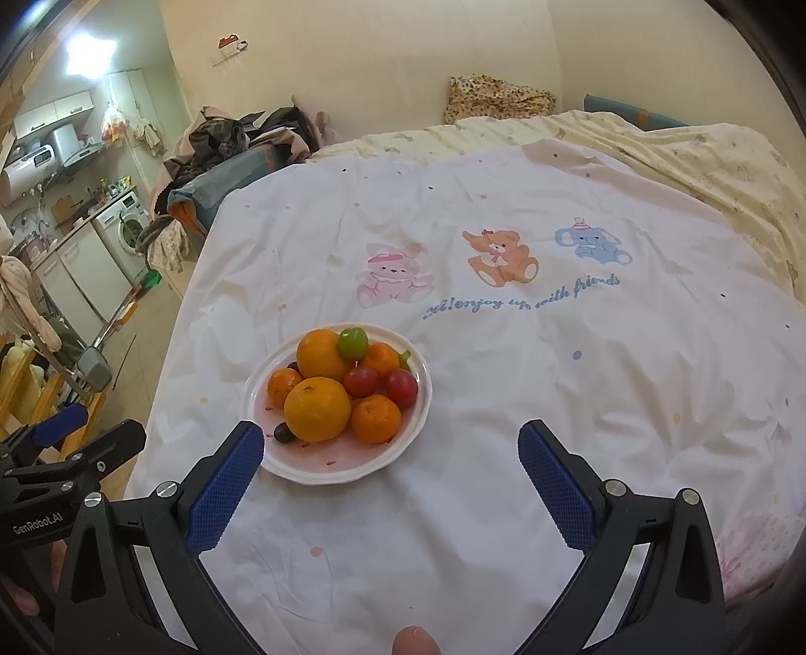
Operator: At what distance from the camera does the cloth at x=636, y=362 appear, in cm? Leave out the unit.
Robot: 23.7
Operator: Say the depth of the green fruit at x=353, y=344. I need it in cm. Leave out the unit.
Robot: 30.1
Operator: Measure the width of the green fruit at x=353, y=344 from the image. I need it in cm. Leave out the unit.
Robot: 3.1
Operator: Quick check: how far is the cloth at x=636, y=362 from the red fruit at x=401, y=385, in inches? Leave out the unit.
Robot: 9.4
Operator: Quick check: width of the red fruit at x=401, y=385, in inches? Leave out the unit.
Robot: 1.4
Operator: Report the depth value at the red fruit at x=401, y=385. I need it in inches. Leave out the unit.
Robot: 11.0
